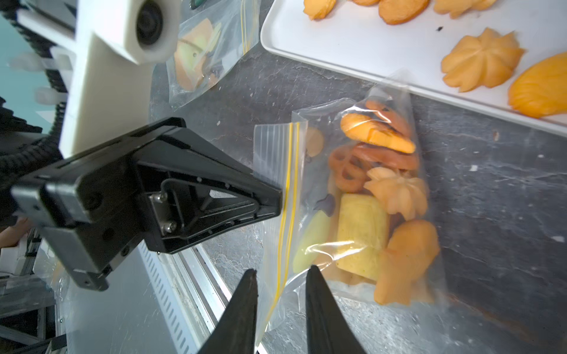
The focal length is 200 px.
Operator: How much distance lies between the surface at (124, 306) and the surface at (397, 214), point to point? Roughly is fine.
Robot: 50 cm.
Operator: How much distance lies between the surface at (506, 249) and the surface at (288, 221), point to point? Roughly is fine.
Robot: 14 cm.
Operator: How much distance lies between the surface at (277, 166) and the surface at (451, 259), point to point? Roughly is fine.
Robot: 14 cm.
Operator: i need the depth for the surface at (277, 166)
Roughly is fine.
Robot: 12 cm.
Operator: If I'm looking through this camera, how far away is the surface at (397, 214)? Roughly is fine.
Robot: 14 cm.
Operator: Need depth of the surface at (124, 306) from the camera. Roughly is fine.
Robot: 38 cm.
